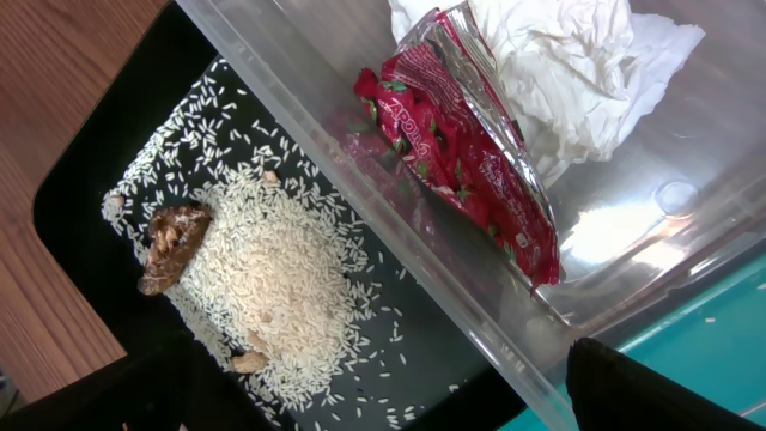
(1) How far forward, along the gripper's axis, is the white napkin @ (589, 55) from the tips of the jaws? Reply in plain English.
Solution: Measured along the approach axis, the fingertips are short of the white napkin @ (589, 55) by 10.2cm.
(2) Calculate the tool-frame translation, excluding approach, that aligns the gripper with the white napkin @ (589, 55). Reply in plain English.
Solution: Aligning the claw with the white napkin @ (589, 55) in the end effector's frame takes 8.5cm right and 6.2cm up.
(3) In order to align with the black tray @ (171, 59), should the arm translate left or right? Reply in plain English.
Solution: Relative to the end effector, the black tray @ (171, 59) falls on the left.
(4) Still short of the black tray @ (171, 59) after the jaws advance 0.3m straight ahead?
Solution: no
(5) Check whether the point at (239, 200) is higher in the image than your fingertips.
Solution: Yes.
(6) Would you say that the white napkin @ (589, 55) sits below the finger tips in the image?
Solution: No.
